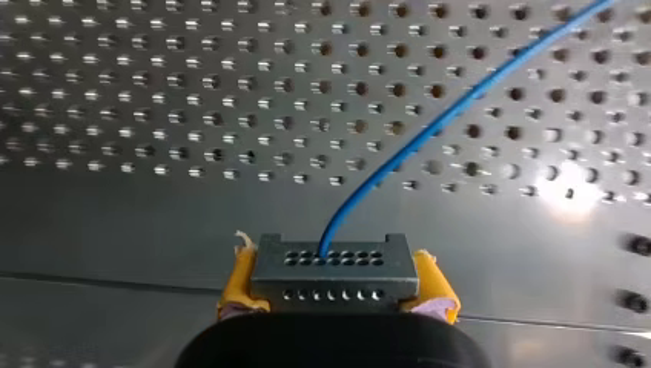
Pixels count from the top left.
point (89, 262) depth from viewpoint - 275 millimeters
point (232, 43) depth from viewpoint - 251 millimeters
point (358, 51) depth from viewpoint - 245 millimeters
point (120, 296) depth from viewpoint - 275 millimeters
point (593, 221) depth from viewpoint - 241 millimeters
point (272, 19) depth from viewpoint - 248 millimeters
